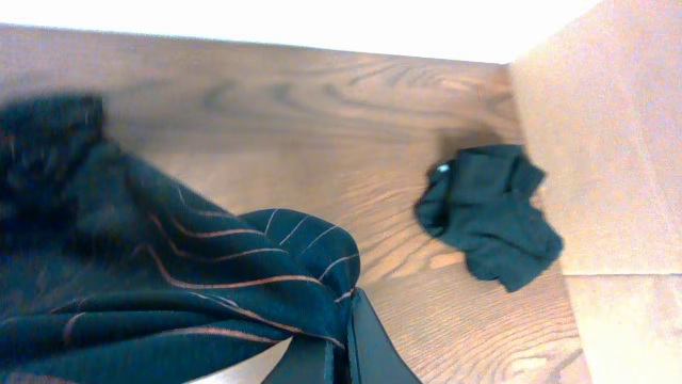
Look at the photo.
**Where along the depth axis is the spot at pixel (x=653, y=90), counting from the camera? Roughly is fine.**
47 cm.

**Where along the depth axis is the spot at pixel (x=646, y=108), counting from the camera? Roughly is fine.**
47 cm.

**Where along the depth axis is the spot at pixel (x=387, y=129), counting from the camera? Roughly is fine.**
53 cm.

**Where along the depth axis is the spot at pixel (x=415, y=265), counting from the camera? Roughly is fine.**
49 cm.

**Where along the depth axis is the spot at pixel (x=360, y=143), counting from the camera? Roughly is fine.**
50 cm.

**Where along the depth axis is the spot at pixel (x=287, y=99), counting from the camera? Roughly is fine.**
48 cm.

